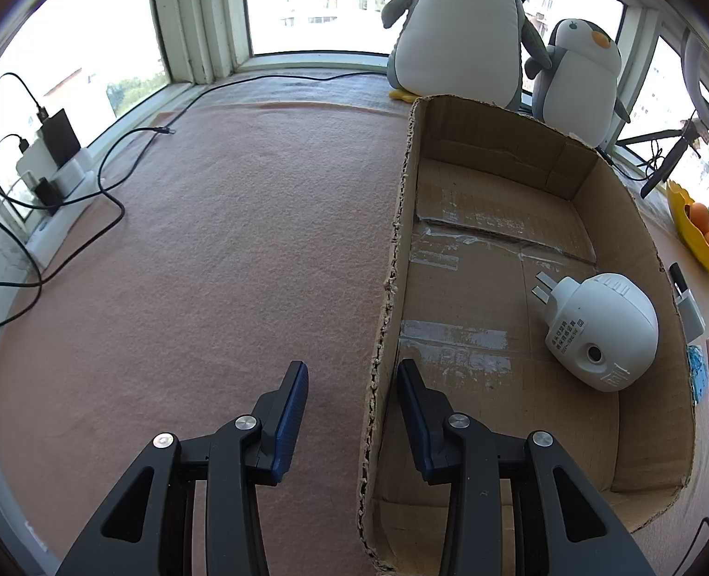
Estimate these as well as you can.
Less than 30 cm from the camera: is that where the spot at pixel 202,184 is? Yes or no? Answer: Yes.
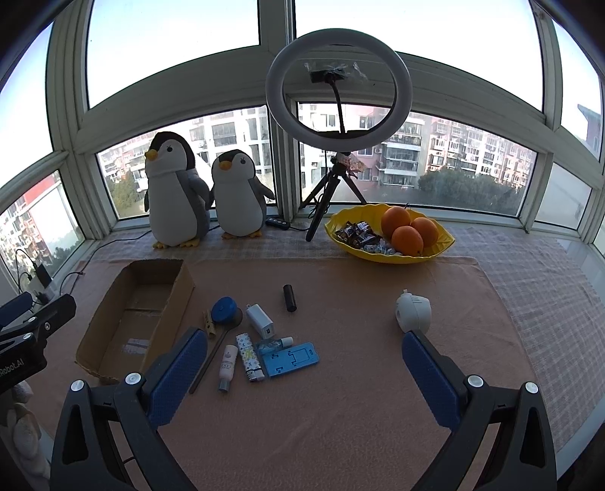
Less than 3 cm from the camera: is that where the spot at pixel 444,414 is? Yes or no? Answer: No.
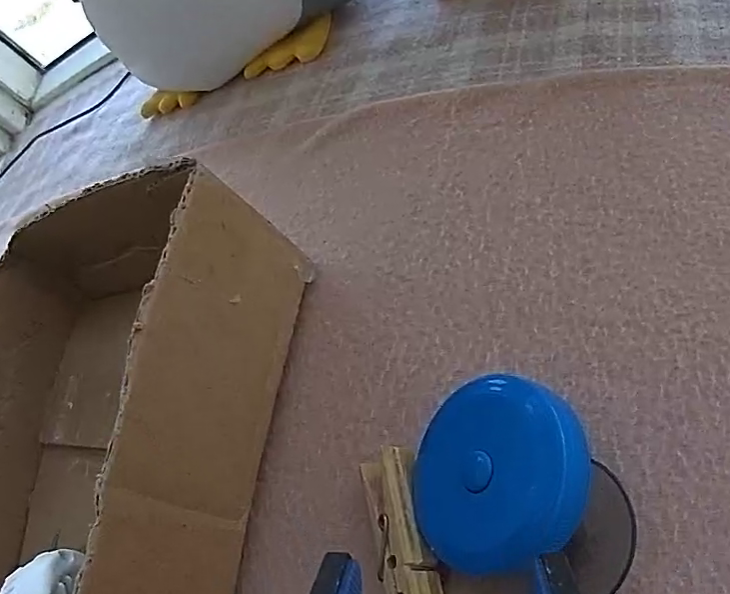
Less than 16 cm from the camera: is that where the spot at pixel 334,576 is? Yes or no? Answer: Yes.
